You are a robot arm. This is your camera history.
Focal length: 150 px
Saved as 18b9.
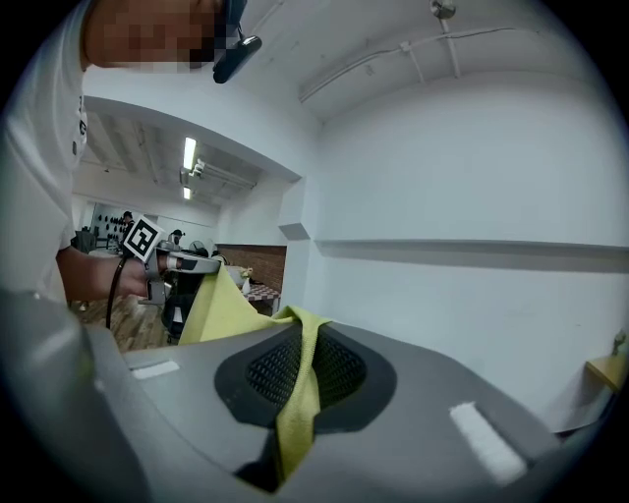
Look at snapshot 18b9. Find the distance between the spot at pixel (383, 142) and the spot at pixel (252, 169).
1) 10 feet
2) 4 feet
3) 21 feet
1
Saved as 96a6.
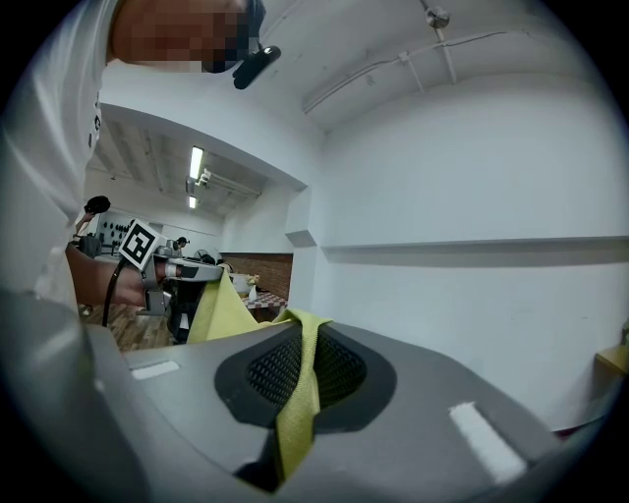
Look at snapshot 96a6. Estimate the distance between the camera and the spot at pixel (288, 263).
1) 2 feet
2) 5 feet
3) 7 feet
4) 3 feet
3
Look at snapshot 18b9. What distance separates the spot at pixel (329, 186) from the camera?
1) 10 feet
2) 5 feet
2
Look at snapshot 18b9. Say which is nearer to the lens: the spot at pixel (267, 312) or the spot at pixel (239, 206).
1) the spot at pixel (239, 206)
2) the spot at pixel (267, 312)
2
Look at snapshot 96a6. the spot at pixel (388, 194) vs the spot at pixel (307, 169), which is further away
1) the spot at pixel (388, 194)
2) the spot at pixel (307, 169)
2
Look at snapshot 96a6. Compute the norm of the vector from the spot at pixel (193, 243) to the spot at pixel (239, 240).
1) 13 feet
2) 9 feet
2
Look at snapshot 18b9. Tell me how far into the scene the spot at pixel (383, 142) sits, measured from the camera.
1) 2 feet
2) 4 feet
2
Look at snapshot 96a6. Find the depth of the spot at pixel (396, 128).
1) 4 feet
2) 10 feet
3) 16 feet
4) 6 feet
1
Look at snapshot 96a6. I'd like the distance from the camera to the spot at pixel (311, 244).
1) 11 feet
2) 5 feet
2
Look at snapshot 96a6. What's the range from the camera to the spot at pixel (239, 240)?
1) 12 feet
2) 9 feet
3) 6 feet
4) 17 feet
1
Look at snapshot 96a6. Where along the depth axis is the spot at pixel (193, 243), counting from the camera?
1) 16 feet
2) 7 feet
1
